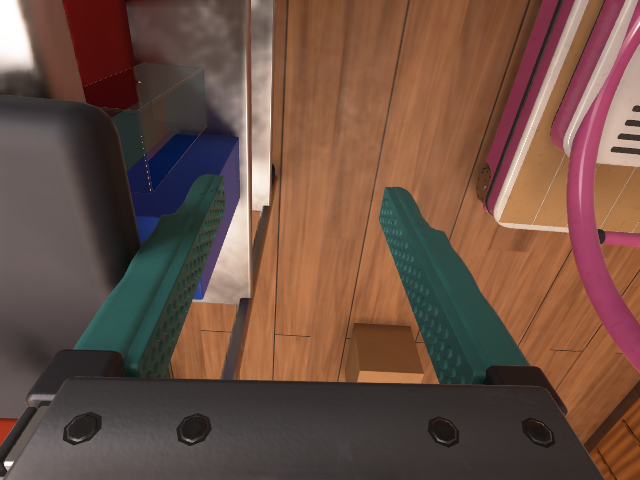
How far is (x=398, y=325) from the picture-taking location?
1.447 meters

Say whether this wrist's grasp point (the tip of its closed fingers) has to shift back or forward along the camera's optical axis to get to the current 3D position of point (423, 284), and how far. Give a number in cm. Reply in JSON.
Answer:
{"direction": "back", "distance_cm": 5.4}

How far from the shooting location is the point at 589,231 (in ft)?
2.437

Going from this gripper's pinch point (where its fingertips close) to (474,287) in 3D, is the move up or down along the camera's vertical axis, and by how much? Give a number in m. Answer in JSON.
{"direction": "down", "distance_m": 0.032}

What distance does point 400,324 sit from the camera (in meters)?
1.446

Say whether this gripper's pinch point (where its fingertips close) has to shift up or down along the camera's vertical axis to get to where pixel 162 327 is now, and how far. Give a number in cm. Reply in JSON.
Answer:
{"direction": "down", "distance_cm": 3.9}

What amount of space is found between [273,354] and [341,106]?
3.300 ft

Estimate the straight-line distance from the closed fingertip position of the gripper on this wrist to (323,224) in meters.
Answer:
1.032

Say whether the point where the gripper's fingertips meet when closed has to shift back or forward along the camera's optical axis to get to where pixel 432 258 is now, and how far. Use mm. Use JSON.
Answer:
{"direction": "back", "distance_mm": 50}

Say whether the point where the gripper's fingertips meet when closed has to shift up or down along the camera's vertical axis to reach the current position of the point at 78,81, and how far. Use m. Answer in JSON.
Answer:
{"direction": "up", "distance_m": 0.030}

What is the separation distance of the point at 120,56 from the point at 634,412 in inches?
87.60

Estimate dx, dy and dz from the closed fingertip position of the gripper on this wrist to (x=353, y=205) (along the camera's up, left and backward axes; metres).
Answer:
(0.088, -0.110, -0.996)

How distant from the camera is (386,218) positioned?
0.520 ft

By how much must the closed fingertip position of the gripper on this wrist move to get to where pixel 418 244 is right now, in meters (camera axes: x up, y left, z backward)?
(-0.020, -0.040, 0.042)

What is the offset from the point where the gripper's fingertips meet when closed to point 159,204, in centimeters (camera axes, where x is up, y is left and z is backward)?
(1.3, 13.3, -16.2)

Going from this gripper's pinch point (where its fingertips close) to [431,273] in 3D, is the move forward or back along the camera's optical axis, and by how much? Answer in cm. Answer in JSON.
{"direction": "back", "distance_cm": 5.6}

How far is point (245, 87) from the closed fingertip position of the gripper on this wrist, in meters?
0.353

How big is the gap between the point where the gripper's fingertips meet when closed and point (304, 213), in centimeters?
101.2

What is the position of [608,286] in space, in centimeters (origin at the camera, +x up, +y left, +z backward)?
(-8.5, -52.8, -69.0)

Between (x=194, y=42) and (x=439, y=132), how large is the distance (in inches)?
30.42
